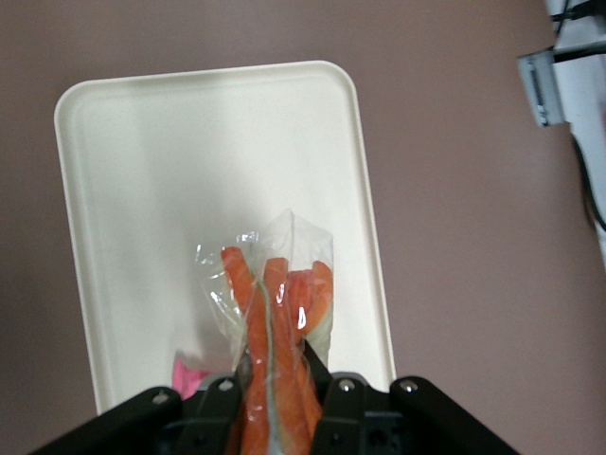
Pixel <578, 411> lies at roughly 15 inches from the camera.
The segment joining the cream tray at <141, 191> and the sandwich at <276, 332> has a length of 10 inches.
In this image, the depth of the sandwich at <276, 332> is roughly 5 inches.
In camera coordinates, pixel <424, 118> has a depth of 14 inches.
